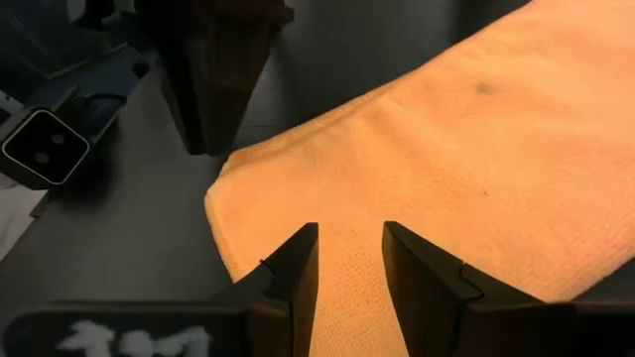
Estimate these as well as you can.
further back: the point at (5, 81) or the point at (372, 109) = The point at (5, 81).
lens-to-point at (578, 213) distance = 13.5cm.
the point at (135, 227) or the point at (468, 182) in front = The point at (468, 182).
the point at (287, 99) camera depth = 23.5cm.
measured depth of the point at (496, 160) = 16.2cm.
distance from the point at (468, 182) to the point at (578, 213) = 4.5cm.
